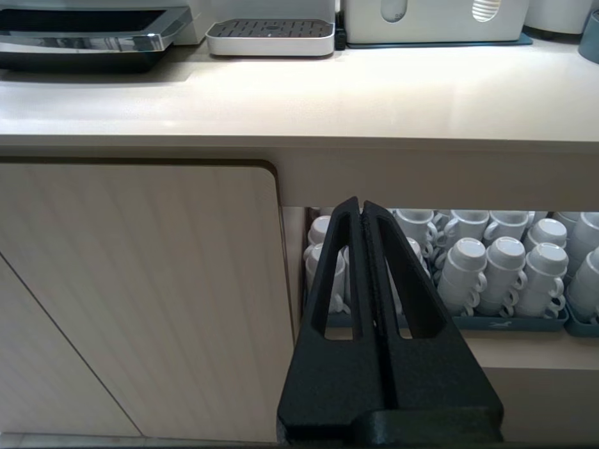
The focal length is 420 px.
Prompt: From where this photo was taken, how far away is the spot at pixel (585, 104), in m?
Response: 0.493

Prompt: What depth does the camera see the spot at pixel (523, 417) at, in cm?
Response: 91.6

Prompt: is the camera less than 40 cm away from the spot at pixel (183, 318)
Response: No

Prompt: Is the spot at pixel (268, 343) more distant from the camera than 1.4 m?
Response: No

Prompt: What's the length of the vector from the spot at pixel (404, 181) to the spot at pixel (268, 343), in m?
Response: 0.394

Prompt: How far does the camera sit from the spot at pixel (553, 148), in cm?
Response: 43.8

